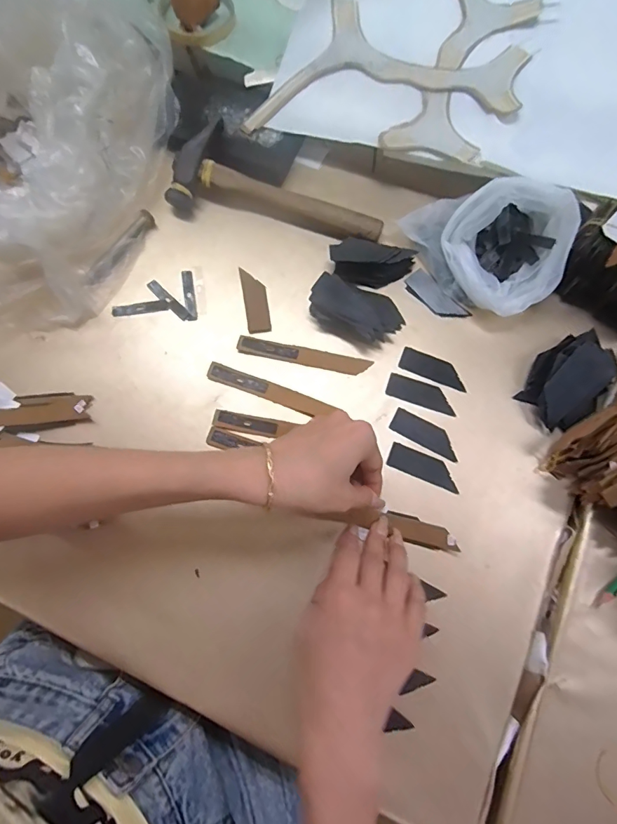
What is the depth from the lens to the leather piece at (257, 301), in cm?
43.3
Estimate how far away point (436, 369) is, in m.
0.415
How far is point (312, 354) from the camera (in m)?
0.415
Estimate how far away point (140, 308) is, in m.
0.425
